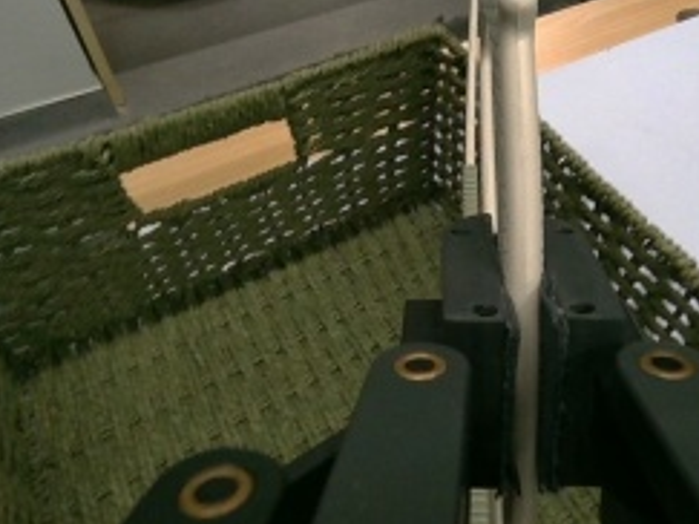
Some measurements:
Camera distance of the spot at pixel column 524, row 413, in millimetres?
Answer: 85mm
in the picture how much farther away the spot at pixel column 559, row 41 is than the spot at pixel column 395, row 217
(in millimetres)
Answer: 150mm
Along the viewing direction, how far away is the spot at pixel column 640, row 24, in millimetres?
Answer: 546mm
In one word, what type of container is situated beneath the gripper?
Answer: Basket
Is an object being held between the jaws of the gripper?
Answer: Yes, an object is held between the jaws of the gripper.
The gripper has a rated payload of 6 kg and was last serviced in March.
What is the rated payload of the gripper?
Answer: The rated payload of the gripper is 6 kg.
What depth does the camera see the pale bar seen at column 522, row 174 at, in millimetres?
Answer: 85mm
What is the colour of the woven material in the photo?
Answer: Dark olive green
